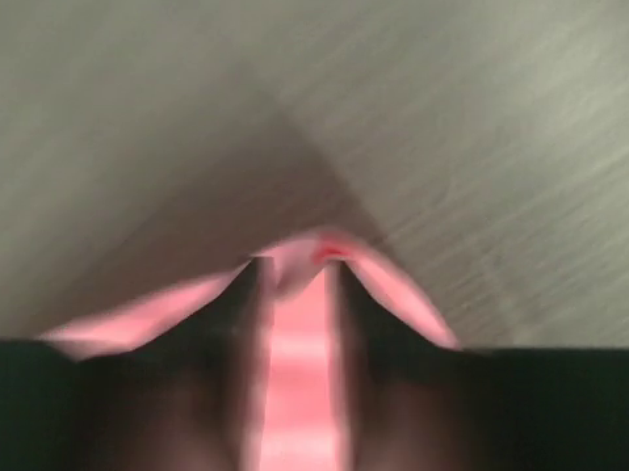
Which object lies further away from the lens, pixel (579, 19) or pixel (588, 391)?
pixel (579, 19)

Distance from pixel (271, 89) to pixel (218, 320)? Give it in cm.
21.7 centimeters

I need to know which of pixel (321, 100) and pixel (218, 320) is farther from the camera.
pixel (321, 100)

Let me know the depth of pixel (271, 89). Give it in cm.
28.9 centimeters

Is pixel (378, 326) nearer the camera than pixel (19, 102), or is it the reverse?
pixel (378, 326)

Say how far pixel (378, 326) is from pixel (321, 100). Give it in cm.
21.3 centimeters

